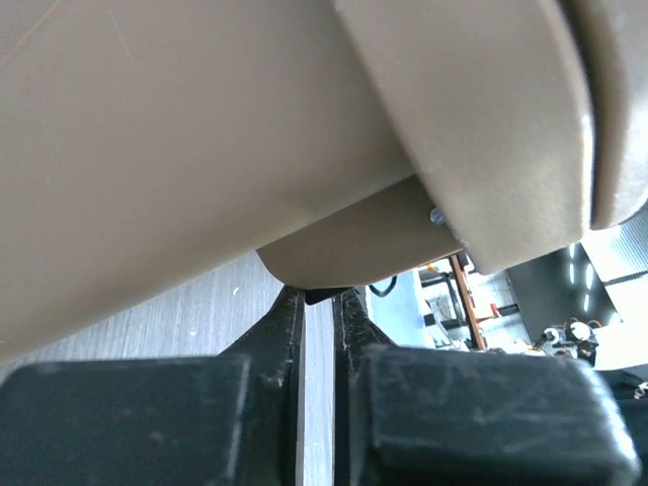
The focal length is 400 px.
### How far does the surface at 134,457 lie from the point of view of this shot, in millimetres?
30 millimetres

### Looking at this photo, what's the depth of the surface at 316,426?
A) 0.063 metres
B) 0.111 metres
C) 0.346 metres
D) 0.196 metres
C) 0.346 metres

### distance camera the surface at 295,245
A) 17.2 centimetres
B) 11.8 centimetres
B) 11.8 centimetres

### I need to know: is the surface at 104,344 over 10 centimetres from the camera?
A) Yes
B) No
A) Yes

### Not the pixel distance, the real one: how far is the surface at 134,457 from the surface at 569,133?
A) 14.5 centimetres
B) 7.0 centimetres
B) 7.0 centimetres

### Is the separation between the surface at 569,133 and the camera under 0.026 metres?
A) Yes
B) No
B) No

